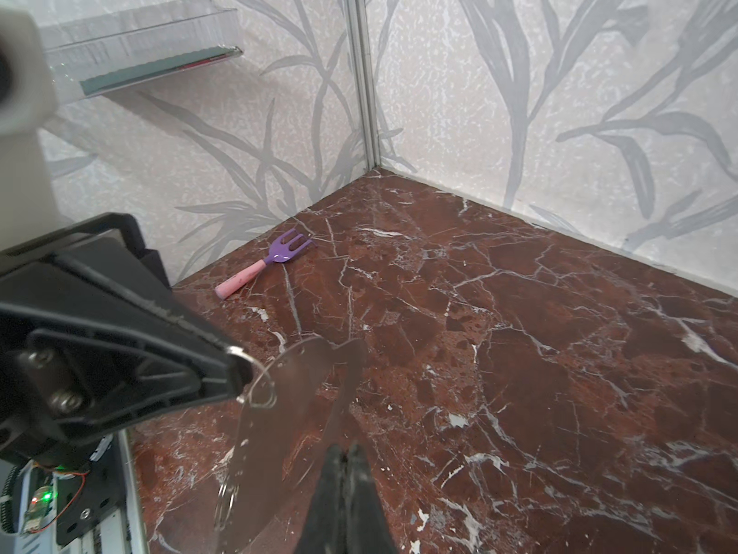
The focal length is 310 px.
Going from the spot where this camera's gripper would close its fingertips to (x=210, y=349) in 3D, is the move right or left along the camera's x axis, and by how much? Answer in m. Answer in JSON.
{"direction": "left", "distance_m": 0.042}

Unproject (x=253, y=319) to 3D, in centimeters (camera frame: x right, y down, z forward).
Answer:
(-20.1, 6.9, 52.0)

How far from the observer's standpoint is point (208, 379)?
99 millimetres

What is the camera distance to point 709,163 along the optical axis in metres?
0.43

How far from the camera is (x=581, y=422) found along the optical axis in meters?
0.35

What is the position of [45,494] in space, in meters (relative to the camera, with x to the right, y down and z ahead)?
(-0.403, 0.253, 0.349)

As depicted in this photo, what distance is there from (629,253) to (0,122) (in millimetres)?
693

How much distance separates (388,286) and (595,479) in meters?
0.33

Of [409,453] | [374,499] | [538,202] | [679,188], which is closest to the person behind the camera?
[374,499]

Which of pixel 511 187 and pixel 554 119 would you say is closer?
pixel 554 119

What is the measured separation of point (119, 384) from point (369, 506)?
111mm

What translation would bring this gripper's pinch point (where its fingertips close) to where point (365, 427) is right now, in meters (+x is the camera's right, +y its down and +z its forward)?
(0.003, 0.118, 0.280)

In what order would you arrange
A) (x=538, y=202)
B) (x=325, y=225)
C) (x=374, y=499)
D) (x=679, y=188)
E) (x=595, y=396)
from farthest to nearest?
(x=325, y=225), (x=538, y=202), (x=679, y=188), (x=595, y=396), (x=374, y=499)

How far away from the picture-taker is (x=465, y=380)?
40.2 cm

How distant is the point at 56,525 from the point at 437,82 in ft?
2.84

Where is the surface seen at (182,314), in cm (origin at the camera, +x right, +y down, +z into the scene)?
(-6.5, 1.2, 10.2)

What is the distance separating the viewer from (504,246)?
56.6cm

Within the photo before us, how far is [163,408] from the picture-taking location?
0.349 feet

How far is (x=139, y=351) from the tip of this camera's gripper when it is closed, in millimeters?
70

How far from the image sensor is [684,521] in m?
0.29

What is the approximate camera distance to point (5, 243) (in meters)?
0.11

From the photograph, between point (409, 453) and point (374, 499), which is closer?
point (374, 499)

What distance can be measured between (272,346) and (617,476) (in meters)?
0.42

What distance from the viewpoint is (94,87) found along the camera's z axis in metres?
0.40

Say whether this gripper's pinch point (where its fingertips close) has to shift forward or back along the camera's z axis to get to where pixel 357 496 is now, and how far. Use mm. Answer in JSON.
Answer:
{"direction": "back", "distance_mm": 24}

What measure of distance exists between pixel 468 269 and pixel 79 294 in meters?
0.51

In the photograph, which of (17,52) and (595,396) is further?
(595,396)
